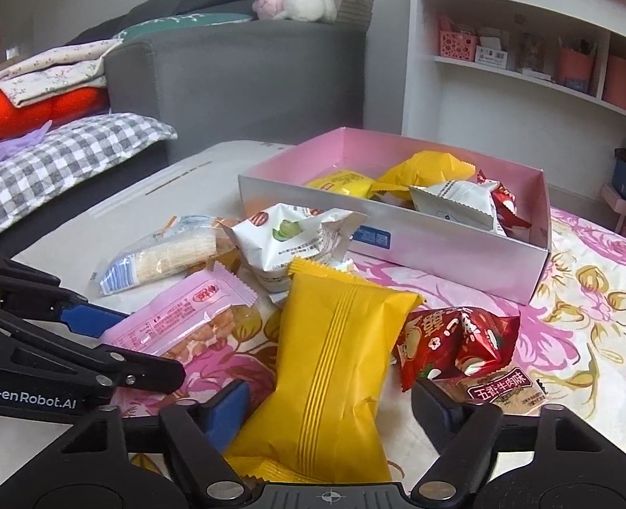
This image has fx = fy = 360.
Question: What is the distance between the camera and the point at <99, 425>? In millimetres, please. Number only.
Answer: 71

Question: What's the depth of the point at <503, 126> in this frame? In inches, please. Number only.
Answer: 41.3

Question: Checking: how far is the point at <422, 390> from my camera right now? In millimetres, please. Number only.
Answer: 106

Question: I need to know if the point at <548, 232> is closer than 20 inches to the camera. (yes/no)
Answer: yes

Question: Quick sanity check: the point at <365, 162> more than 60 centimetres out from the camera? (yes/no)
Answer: no

